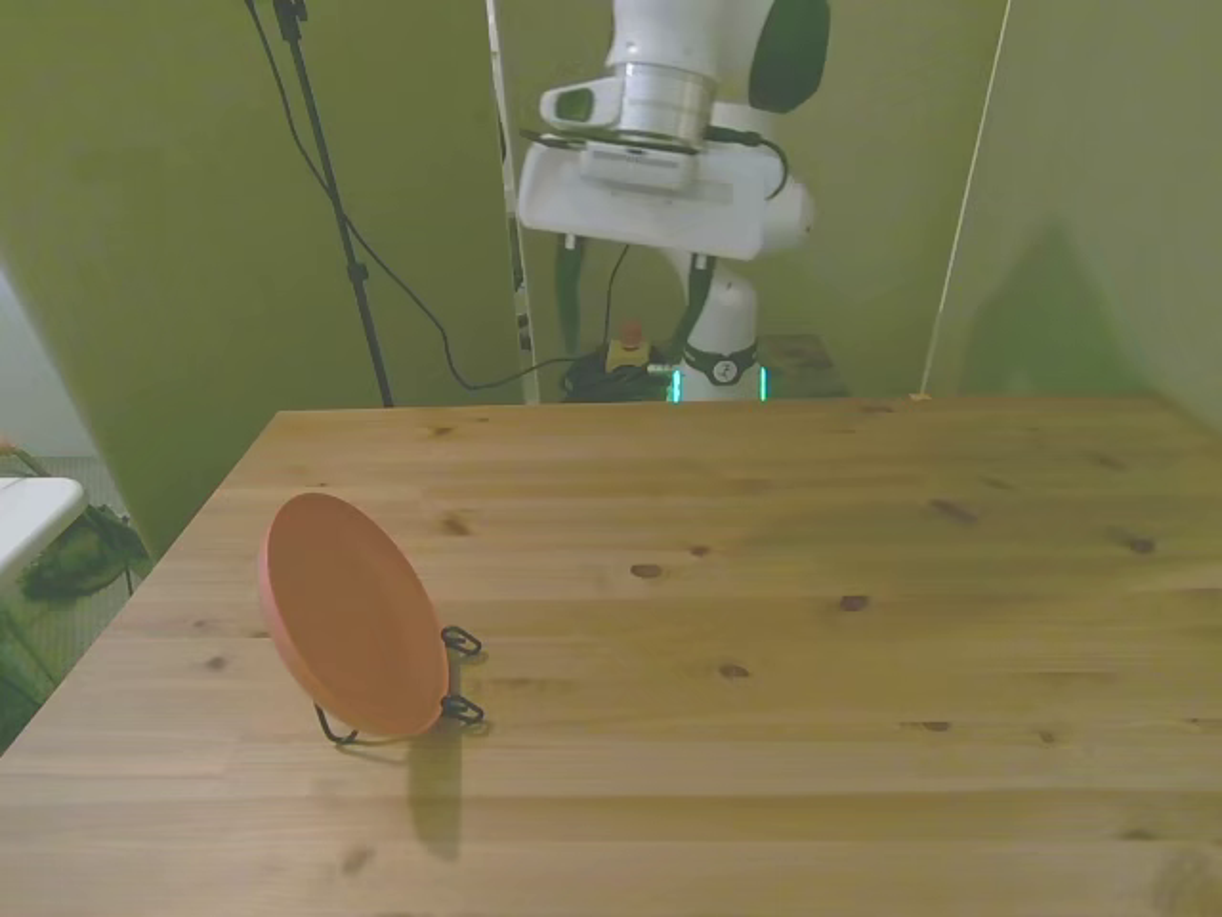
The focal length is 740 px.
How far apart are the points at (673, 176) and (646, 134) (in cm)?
3.7
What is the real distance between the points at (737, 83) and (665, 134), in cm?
11.7
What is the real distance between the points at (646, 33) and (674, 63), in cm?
2.9
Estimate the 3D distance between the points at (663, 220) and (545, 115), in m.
0.120
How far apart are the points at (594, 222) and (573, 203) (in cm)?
2.3
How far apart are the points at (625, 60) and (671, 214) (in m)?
0.115
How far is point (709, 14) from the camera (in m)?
0.536
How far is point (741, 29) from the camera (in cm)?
59.6
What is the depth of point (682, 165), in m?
0.574
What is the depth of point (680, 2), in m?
0.525
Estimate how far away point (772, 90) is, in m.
0.619
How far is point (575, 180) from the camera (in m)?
0.591
